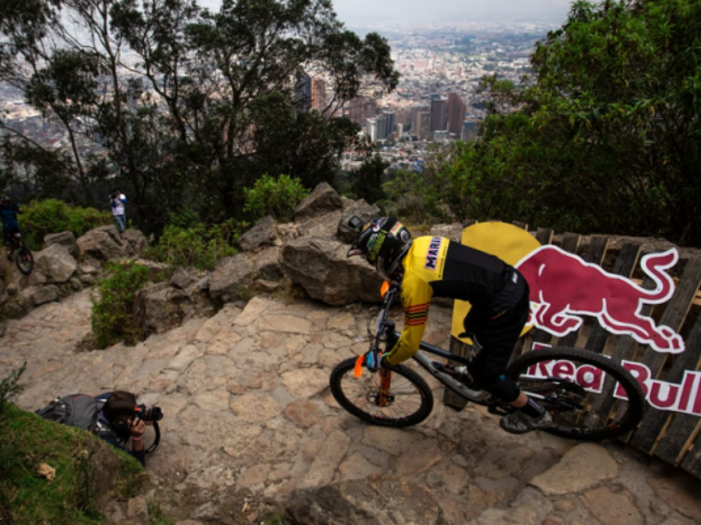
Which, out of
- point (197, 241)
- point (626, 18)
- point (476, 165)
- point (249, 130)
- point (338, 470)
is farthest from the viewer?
point (249, 130)

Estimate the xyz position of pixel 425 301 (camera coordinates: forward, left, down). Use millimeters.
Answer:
(3017, -446, 240)

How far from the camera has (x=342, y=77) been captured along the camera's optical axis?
19.6m

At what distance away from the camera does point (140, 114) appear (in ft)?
59.1

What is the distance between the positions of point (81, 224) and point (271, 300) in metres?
10.1

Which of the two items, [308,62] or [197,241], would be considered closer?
[197,241]

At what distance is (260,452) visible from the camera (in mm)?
3966

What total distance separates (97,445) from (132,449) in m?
0.45

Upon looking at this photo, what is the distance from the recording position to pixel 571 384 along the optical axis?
341 cm

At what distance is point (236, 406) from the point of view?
4530 millimetres

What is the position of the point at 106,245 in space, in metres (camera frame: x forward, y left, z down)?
(11.83, 6.22, -0.44)

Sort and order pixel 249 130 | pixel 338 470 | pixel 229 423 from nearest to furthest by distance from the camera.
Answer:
1. pixel 338 470
2. pixel 229 423
3. pixel 249 130

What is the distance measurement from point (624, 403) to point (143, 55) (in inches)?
775

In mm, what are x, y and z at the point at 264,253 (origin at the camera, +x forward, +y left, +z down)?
(7648, 1395, -147)

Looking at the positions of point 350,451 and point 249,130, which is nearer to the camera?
point 350,451

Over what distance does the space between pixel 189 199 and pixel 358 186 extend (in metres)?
6.60

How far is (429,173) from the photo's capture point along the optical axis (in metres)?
12.9

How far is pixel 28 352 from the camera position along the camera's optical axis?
799 cm

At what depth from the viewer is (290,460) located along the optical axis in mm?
3862

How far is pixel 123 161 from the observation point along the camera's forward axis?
1970 centimetres

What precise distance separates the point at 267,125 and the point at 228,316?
11200mm

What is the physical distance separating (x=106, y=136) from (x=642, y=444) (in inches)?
807
